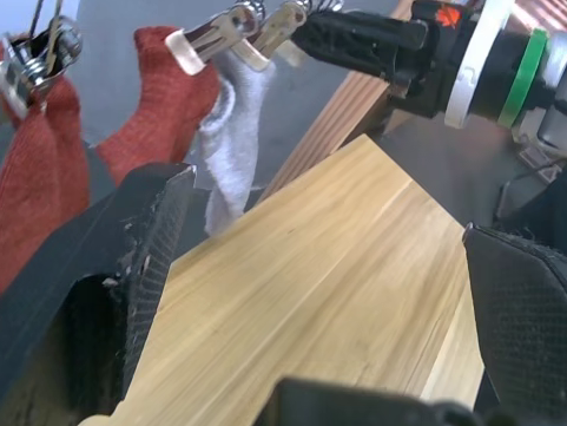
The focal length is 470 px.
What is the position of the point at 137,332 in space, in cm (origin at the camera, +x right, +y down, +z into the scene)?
(-2.3, 1.8, 7.4)

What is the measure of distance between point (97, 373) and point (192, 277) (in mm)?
347

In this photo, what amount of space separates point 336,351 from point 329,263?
0.300 feet

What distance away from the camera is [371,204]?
1.809 feet

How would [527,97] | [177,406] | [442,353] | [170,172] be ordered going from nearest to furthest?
[170,172] < [527,97] < [177,406] < [442,353]

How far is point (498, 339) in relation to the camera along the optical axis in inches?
3.55

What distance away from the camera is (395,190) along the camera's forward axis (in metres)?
0.591

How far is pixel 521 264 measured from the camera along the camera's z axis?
0.084 meters

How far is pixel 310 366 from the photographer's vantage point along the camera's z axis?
39.5 cm

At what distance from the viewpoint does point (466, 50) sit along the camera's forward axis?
0.232 metres

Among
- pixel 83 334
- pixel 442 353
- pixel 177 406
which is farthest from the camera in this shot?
pixel 442 353

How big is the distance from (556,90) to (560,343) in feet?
0.649

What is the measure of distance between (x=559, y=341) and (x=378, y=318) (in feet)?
1.296

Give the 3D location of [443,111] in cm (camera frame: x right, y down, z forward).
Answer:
(8.8, -5.6, 25.3)

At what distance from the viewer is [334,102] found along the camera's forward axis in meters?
0.512

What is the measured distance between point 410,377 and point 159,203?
1.318 feet

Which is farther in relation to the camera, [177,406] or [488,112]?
[177,406]

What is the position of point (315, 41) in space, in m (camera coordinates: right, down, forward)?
(0.017, -0.096, 0.256)

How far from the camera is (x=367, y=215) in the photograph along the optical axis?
536 mm

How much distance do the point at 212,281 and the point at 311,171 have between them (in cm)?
19.7

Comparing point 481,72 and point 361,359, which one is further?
point 361,359

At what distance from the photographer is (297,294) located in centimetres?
43.8

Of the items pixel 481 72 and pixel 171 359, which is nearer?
pixel 481 72
